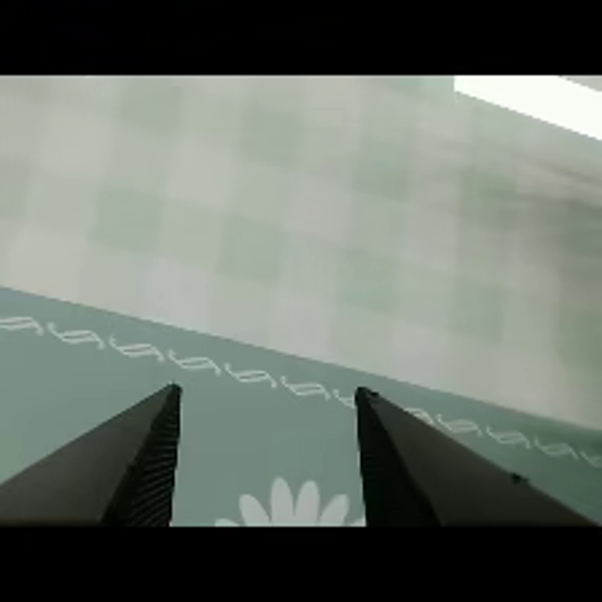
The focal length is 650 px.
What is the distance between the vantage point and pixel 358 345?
16.09 inches

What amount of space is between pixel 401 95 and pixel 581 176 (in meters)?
0.14

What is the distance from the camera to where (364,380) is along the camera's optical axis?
404 millimetres

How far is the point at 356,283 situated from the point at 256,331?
73 mm

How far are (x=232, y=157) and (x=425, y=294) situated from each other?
0.507 feet

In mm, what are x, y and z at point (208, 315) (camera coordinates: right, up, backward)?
(-44, -3, -392)

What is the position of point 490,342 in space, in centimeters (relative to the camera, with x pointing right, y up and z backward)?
(13.9, -2.1, -42.8)

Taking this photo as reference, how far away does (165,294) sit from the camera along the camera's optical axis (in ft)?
1.28

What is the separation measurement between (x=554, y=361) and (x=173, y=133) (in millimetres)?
294

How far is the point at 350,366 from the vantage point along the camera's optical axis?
0.41m

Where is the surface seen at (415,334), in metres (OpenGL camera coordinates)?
(0.087, -0.015, -0.418)

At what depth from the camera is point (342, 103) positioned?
1.445ft

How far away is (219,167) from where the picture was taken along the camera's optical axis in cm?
41.3

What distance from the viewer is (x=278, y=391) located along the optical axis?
39.2cm

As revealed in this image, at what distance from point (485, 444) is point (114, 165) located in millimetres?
293

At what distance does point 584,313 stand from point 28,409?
365 mm

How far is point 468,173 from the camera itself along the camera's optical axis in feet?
1.48

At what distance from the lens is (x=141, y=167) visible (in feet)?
1.32
